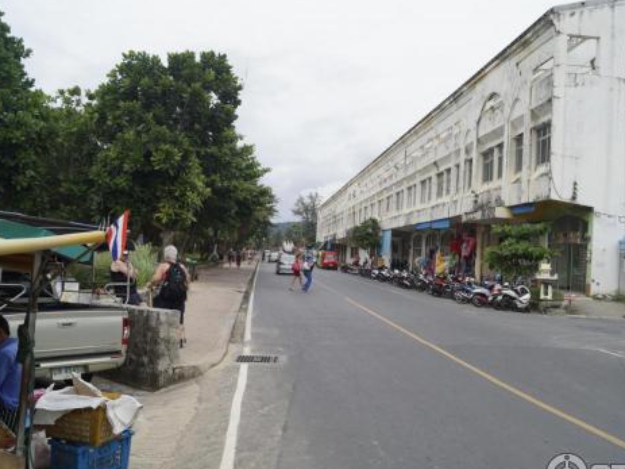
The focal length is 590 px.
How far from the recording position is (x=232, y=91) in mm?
26381

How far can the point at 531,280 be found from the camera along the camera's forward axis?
25.0 metres

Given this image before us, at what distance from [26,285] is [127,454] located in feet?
17.2

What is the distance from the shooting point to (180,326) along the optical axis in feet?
30.0

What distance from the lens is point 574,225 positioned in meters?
26.2

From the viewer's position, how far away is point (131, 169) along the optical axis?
22794mm

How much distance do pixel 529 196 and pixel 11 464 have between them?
25.3 m

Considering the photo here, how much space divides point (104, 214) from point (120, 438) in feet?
67.9

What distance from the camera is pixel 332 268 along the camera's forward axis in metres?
66.9

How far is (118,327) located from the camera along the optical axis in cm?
754

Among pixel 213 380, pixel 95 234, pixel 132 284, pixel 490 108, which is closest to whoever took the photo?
pixel 95 234

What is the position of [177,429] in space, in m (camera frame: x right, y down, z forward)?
(-1.44, 2.07, 6.41)

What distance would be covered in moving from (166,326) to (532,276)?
18.8 m

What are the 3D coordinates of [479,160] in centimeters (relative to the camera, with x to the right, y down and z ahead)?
(958, -425, 3362)

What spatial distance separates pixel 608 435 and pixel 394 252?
54.2 m

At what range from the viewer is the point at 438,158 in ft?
135

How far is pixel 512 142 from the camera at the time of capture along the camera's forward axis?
29.2 metres

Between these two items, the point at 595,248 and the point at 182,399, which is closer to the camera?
the point at 182,399

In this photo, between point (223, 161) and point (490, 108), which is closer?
point (223, 161)

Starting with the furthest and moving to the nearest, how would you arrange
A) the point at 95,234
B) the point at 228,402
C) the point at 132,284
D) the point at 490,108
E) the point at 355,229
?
the point at 355,229 → the point at 490,108 → the point at 132,284 → the point at 228,402 → the point at 95,234

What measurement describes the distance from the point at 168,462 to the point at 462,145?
33.3 meters

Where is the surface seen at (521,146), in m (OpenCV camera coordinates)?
(10.26, -4.30, 28.71)
